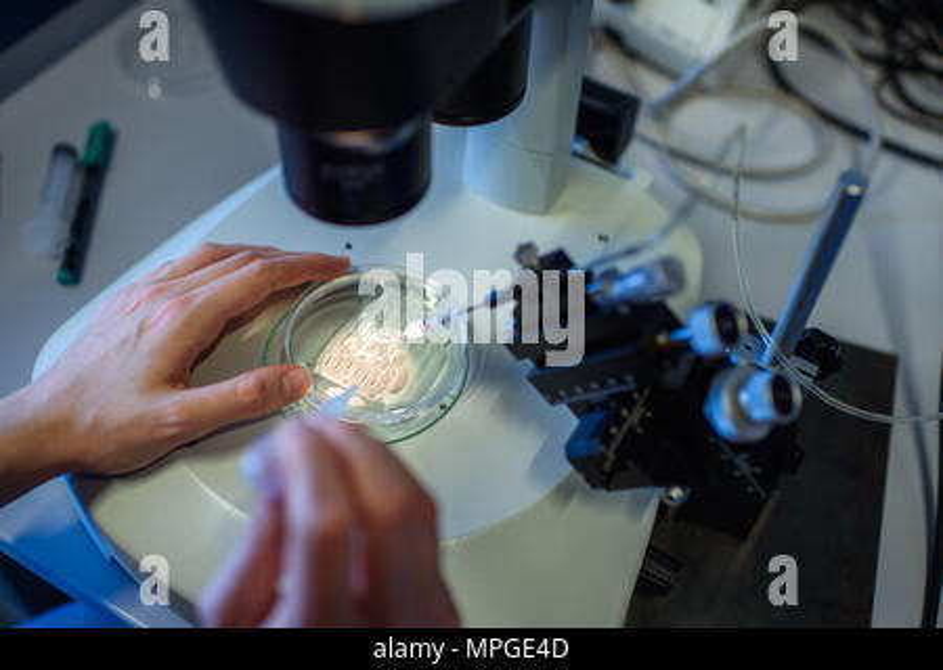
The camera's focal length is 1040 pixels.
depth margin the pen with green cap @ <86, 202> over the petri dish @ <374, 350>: 14.0cm
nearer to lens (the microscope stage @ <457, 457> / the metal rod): the metal rod
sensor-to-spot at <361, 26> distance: 36.1cm
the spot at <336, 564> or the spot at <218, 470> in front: the spot at <336, 564>
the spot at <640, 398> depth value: 48.4cm
